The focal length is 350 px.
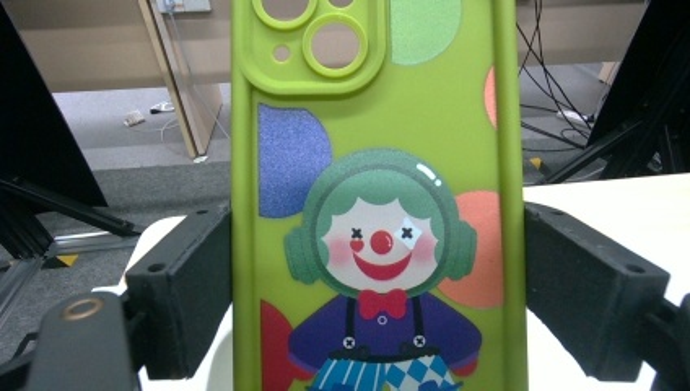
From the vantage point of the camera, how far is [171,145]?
1706mm

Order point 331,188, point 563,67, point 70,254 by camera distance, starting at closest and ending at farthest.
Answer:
point 331,188, point 70,254, point 563,67

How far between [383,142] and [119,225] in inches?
51.42

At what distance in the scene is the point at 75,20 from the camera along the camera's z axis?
121.7 cm

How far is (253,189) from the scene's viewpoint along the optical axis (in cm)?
8.2

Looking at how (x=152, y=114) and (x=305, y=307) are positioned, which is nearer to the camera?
(x=305, y=307)

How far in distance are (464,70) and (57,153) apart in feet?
4.257

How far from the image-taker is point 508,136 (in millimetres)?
82

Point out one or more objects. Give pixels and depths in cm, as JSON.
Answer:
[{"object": "case", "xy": [375, 202], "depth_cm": 8.1}]

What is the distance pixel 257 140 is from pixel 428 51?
46mm

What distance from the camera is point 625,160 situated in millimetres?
1211

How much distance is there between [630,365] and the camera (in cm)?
6.1

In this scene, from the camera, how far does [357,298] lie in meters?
0.082

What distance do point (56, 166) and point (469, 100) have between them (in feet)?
4.367

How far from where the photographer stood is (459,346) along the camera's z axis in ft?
0.269

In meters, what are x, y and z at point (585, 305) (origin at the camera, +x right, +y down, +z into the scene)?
(0.045, 0.020, 0.065)

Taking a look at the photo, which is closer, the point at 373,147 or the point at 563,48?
the point at 373,147

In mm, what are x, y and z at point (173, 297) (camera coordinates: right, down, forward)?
(-28, 17, 58)
